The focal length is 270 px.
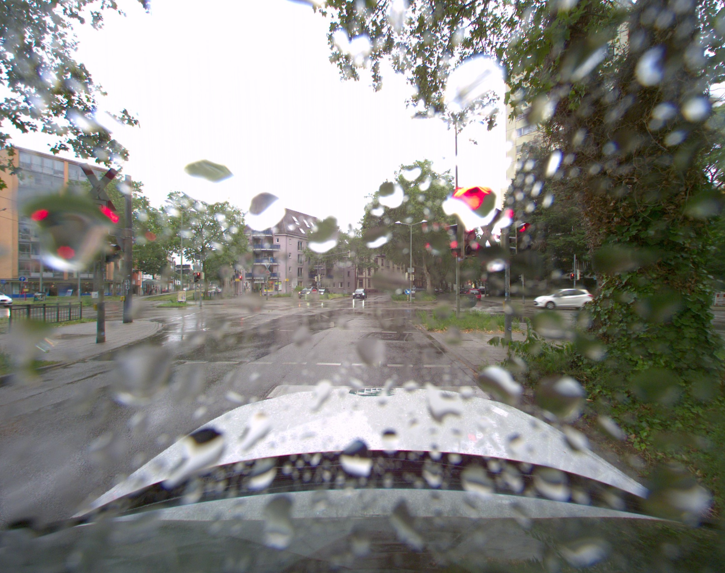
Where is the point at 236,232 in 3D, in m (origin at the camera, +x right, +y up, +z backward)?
(-17.48, 7.44, -38.11)

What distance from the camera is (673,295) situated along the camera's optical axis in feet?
70.9

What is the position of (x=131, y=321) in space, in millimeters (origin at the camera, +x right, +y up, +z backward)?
(-10680, -1624, -12793)

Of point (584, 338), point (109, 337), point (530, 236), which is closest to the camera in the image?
point (584, 338)

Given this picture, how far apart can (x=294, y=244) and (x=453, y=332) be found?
50.6 metres

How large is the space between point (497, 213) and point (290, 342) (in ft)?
21.0

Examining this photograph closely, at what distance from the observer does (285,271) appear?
176ft

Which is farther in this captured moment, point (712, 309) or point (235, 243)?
point (235, 243)

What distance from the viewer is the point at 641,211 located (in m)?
25.2

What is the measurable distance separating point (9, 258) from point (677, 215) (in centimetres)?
8587

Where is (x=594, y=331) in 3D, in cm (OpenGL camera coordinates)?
(287, -55, -332)

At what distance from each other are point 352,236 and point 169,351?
59.7m

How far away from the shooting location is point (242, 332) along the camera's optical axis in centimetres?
920

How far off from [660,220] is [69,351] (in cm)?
3675

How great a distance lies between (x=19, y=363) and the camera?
5434 mm

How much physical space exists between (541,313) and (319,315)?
83.9ft

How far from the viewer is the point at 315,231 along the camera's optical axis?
55.0m

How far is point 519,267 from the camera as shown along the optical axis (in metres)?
33.7

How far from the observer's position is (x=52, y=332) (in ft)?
33.6

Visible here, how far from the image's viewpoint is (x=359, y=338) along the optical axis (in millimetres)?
7740

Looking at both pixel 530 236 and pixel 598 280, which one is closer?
pixel 530 236

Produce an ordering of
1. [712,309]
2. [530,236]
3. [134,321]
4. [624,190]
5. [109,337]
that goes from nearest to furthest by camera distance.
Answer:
[624,190] → [530,236] → [109,337] → [134,321] → [712,309]

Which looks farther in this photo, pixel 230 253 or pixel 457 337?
pixel 230 253
